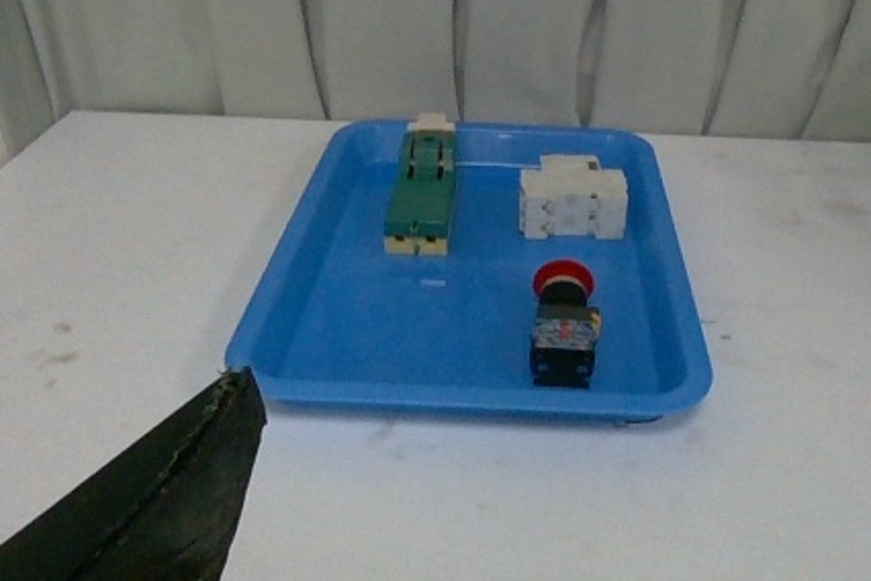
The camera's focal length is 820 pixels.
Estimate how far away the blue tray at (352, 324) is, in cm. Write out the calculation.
True size ≈ 26.1 cm
Opposite edges: (273, 259), (687, 279)
Size in the image = sqrt((687 - 273)^2 + (279 - 259)^2) = 414 px
Distance = focal length * true size / size in the image = 820 * 26.1 / 414 = 51.7 cm
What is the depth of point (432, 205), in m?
0.574
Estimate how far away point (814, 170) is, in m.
0.698
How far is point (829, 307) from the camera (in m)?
0.538
